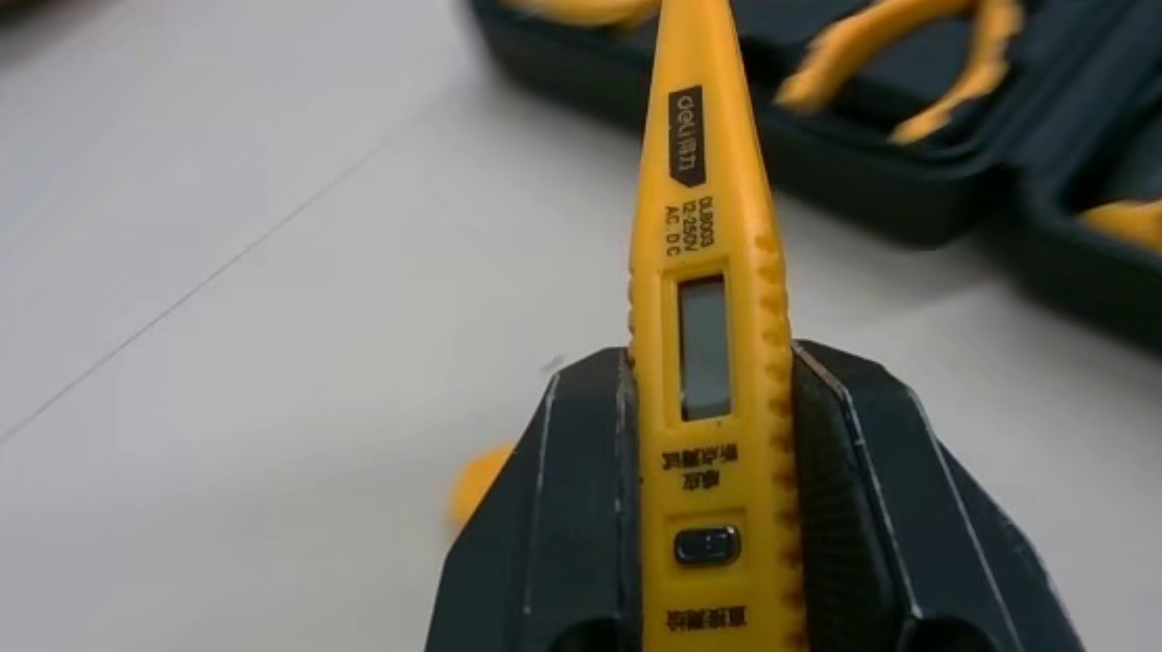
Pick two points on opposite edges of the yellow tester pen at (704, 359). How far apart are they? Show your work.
True size ≈ 1.6 cm
Edge pixels: (632, 362), (793, 356)
Size in the image = √((793 - 632)² + (362 - 356)²) = 161 px
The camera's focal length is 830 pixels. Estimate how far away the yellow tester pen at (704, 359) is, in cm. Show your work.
Depth = focal length × true size / size in the image = 830 × 1.6 / 161 = 8.2 cm
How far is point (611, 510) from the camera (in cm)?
6.3
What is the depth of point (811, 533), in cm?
7.2
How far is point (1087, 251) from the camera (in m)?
0.189
